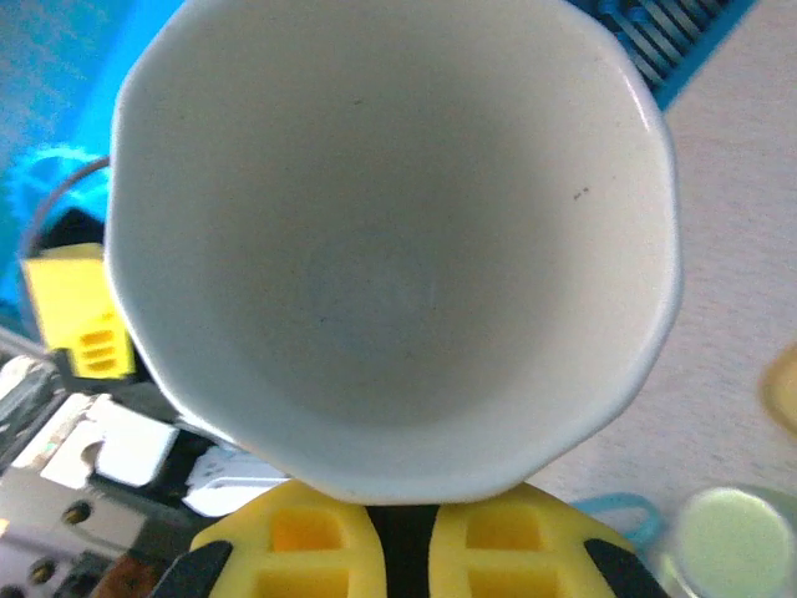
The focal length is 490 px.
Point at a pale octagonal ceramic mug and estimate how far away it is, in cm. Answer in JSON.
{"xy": [394, 261], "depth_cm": 13.2}
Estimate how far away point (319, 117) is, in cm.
9.8
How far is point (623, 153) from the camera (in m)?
0.077
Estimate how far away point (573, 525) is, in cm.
6.5
